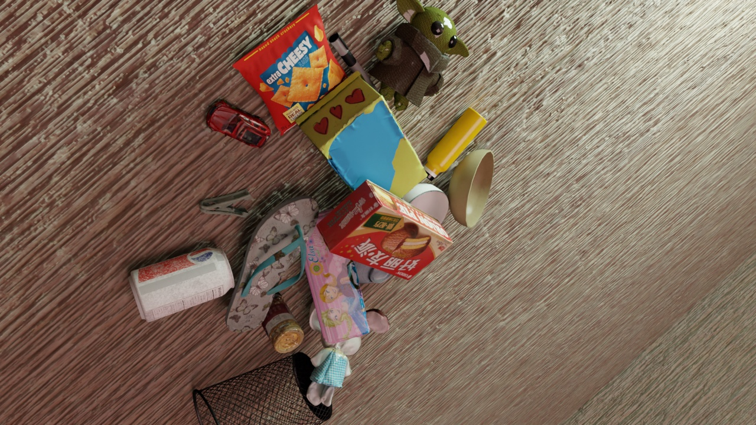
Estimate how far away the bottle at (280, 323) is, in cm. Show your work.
Edge pixels: (272, 298), (300, 344)
True span ≈ 9.3 cm
Span in pixels = sqrt((300 - 272)^2 + (344 - 298)^2) = 54 px
Focal length ≈ 540 px
Depth = focal length * true span / span in pixels = 540 * 9.3 / 54 = 93.0 cm
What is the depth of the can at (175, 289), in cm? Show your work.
Edge pixels: (134, 297), (230, 265)
True span ≈ 15.1 cm
Span in pixels = sqrt((230 - 134)^2 + (297 - 265)^2) = 101 px
Depth = focal length * true span / span in pixels = 540 * 15.1 / 101 = 80.7 cm
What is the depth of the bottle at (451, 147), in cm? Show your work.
Edge pixels: (480, 114), (428, 176)
True span ≈ 14.6 cm
Span in pixels = sqrt((480 - 428)^2 + (176 - 114)^2) = 81 px
Depth = focal length * true span / span in pixels = 540 * 14.6 / 81 = 97.3 cm
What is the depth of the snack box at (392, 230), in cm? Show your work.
Edge pixels: (334, 208), (432, 261)
True span ≈ 18.4 cm
Span in pixels = sqrt((432 - 334)^2 + (261 - 208)^2) = 111 px
Depth = focal length * true span / span in pixels = 540 * 18.4 / 111 = 89.5 cm
